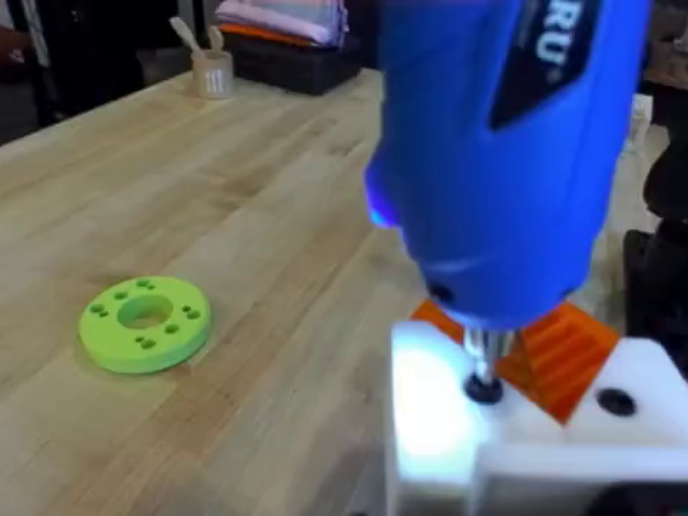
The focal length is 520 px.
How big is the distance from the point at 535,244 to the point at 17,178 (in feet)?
1.999

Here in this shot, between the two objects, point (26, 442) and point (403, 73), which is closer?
point (403, 73)

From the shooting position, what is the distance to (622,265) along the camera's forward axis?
0.502m

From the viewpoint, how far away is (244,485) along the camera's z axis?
30.2 cm

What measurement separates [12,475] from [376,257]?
1.031ft

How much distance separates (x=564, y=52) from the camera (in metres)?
0.099

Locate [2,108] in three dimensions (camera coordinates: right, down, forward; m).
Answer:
(-1.867, -0.819, 2.937)

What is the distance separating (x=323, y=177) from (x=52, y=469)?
40.6cm

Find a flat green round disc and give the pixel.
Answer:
(146, 324)

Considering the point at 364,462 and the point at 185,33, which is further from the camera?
the point at 185,33

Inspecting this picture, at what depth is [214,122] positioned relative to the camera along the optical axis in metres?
0.729

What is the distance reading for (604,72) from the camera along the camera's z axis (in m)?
0.104

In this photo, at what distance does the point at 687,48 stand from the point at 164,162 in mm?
1767

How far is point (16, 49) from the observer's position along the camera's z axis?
4.928 feet

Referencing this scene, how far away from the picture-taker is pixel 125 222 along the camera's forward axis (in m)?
0.516

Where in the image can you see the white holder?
(432, 417)

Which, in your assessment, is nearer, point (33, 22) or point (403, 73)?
point (403, 73)

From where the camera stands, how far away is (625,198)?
2.023 feet

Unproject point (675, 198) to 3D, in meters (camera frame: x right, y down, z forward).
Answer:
(0.257, -0.046, 0.394)
